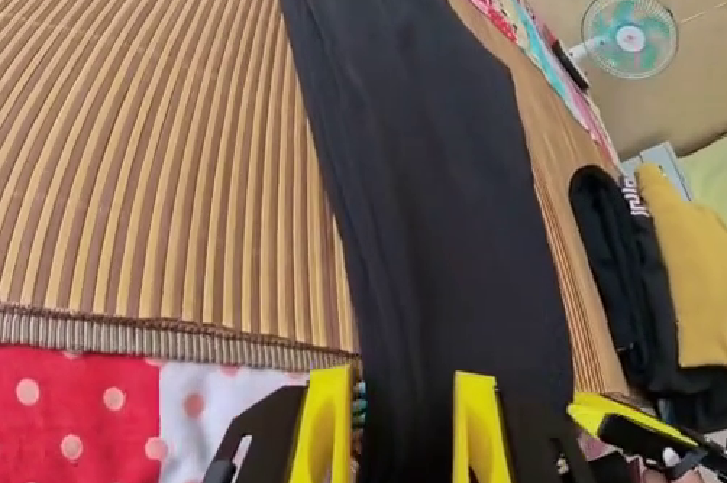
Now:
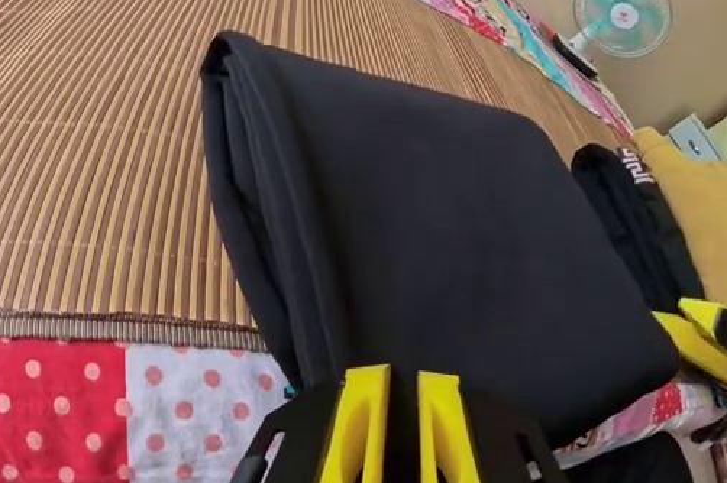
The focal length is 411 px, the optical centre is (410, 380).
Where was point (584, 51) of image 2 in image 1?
[581, 62]
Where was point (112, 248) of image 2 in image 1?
[142, 221]
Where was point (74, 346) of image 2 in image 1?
[89, 362]
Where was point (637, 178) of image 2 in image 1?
[634, 210]
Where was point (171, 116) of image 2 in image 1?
[216, 53]
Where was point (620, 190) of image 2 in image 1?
[614, 217]
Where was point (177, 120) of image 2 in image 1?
[223, 60]
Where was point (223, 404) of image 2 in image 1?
hidden
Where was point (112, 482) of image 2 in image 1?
out of view
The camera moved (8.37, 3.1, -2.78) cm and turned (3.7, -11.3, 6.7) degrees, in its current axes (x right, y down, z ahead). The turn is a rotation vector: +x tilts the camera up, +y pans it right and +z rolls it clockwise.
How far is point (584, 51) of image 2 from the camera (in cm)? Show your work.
In image 1: (581, 62)
Lens distortion: too large to triangulate
Estimated depth ≈ 119.1 cm
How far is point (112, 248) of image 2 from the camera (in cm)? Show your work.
In image 1: (142, 221)
Lens distortion: too large to triangulate
Estimated depth ≈ 19.2 cm
